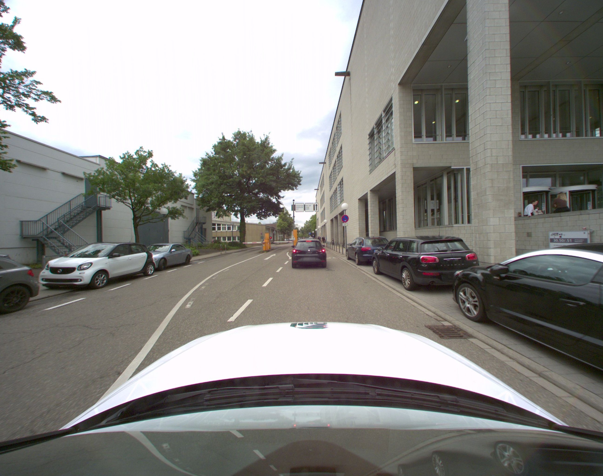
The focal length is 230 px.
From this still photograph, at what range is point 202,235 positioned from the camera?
3598 centimetres

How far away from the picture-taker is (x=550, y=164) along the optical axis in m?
11.4

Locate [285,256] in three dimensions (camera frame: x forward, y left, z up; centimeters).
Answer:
(1864, 165, -161)

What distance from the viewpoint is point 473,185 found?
6.48 m

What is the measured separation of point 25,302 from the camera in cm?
547

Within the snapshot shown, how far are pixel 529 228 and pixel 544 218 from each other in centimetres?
78

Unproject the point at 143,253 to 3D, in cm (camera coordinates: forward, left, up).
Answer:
(987, 711, -73)

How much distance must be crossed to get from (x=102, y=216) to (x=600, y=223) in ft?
98.5

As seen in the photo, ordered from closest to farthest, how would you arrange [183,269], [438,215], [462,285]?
1. [462,285]
2. [183,269]
3. [438,215]

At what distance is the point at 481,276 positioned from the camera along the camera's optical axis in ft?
12.2

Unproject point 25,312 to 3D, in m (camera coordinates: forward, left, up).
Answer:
(5.23, 6.50, -1.73)

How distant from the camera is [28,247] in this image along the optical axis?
14047mm

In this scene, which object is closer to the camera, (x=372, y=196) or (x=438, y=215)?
(x=438, y=215)

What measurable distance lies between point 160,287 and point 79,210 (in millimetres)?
16282

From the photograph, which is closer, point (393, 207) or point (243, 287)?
point (243, 287)

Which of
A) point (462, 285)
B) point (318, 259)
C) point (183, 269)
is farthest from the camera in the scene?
point (183, 269)

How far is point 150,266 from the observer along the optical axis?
10.2m

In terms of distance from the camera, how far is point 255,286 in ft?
23.5

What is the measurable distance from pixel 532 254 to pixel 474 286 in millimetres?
1050

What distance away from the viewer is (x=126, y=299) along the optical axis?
608 cm

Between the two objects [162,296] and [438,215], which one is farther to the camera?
[438,215]

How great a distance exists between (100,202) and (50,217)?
4.12m

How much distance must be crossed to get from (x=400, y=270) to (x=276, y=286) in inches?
148
